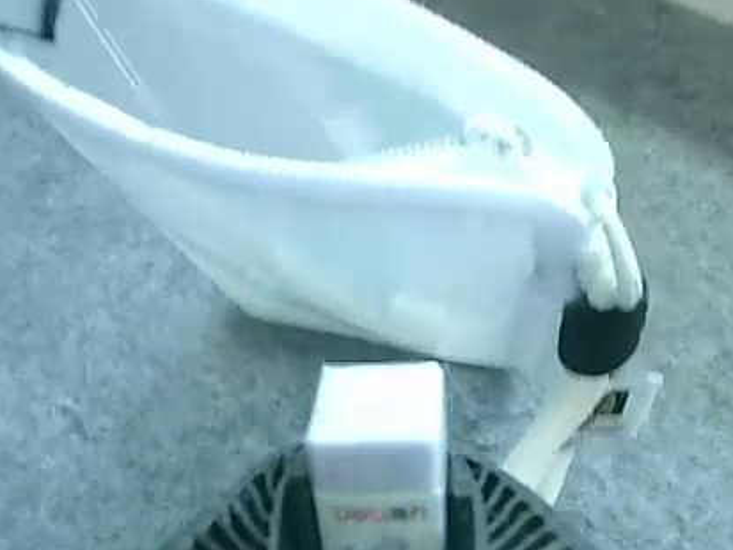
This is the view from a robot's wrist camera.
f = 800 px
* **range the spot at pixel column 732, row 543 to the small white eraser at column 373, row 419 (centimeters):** 22
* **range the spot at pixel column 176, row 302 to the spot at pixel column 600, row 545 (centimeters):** 21
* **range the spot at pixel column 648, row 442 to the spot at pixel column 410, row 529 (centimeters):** 22
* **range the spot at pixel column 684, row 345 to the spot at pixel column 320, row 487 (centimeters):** 26
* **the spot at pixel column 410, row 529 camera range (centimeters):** 11
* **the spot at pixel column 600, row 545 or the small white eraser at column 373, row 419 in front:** small white eraser at column 373, row 419
